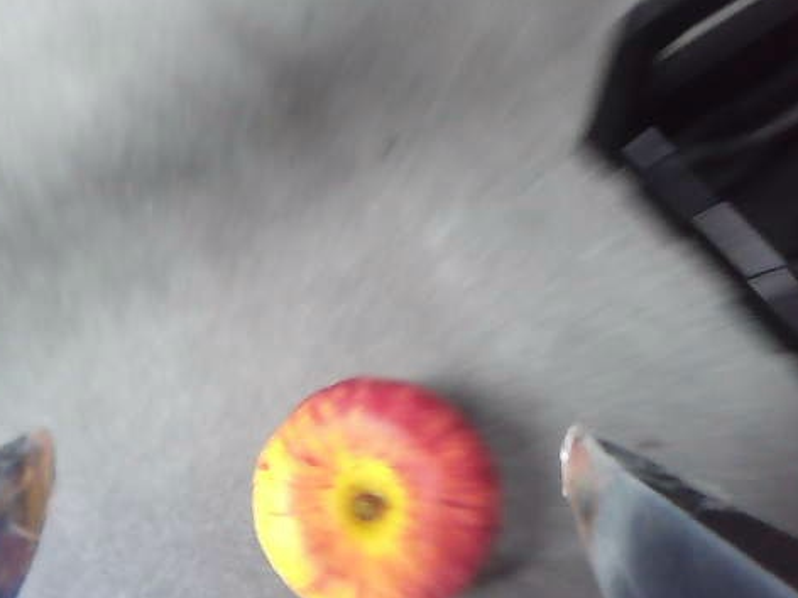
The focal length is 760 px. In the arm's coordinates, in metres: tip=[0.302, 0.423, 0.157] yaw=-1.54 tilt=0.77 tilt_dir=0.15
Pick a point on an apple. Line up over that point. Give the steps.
Apple: pixel (374, 485)
Spot straight below the gripper: (342, 503)
Gap right in the picture: about 0.008 m
Gap up in the picture: about 0.005 m
Picture right, in the arm's axes = (cos(yaw), sin(yaw)) = (cos(-1.54), sin(-1.54)) = (0.031, -1.000)
Picture up, in the arm's axes = (-sin(yaw), cos(yaw)) = (1.000, 0.031)
Move = gap right * picture right + gap up * picture up = 0.008 * (0.031, -1.000) + 0.005 * (1.000, 0.031) = (0.005, -0.008) m
Goal = tip + move = (0.302, 0.423) + (0.005, -0.008) = (0.307, 0.415) m
Distance to move = sqrt(0.005^2 + (-0.008)^2) = 0.009 m
Lined up before moving (within 0.02 m)? 0.009 < 0.02, so yes
